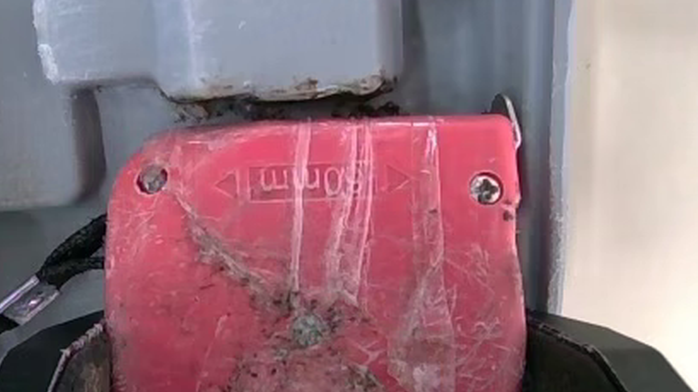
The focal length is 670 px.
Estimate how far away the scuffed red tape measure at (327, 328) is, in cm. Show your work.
True span ~ 5.4 cm
Opposite edges: (110, 337), (523, 321)
Span in the image = sqrt((523 - 110)**2 + (337 - 321)**2) = 413 px
Depth = focal length * true span / span in the image = 670 * 5.4 / 413 = 8.8 cm
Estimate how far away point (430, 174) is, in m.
0.087
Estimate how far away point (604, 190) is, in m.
0.111
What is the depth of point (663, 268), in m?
0.116
